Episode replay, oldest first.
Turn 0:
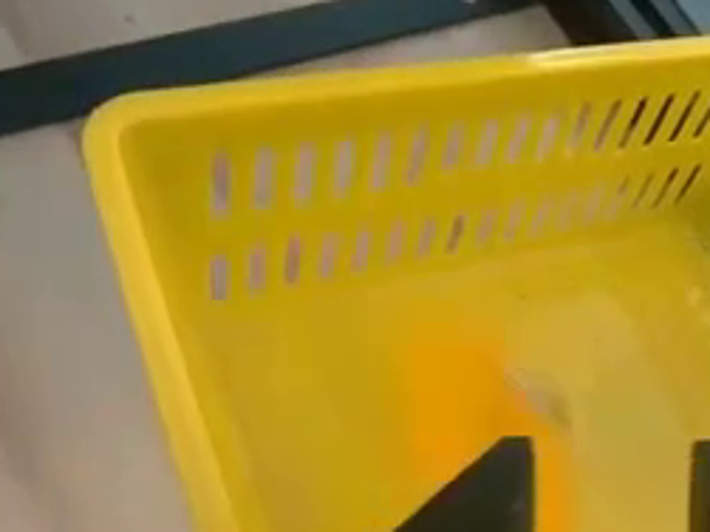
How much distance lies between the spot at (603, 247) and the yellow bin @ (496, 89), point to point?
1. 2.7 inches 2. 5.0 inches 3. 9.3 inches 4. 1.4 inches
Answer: 1
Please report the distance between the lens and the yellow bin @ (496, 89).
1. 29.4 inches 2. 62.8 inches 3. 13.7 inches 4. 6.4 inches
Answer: 4
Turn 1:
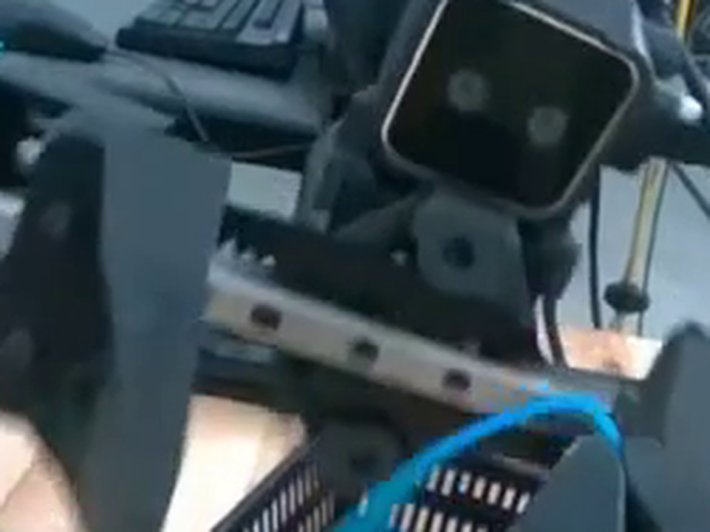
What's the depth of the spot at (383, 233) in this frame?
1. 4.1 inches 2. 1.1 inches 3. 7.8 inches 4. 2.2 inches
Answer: 3
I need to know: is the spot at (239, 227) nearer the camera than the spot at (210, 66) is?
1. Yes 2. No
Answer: 1
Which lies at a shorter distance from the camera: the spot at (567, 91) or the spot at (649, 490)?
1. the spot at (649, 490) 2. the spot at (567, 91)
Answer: 1
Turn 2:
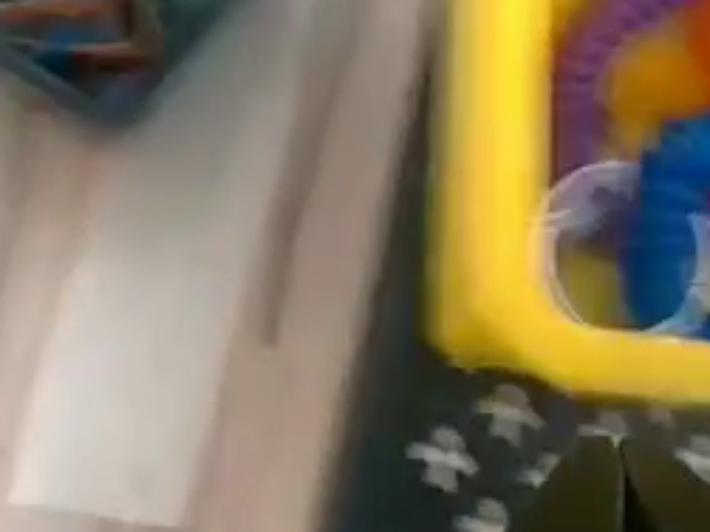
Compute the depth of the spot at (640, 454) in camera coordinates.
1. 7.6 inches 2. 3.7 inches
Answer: 2
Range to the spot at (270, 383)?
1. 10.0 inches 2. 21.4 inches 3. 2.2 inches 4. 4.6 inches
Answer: 1
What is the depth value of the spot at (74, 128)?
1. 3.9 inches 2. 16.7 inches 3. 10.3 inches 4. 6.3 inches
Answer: 3
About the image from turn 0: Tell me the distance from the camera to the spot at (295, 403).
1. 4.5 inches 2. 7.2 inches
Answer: 2
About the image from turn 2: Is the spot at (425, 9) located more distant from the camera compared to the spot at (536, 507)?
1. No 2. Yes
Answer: 2
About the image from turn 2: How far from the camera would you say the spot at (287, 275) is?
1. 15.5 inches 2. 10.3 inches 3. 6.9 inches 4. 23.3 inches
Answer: 2
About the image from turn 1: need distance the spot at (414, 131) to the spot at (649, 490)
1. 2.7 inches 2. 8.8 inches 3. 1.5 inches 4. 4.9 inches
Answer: 4
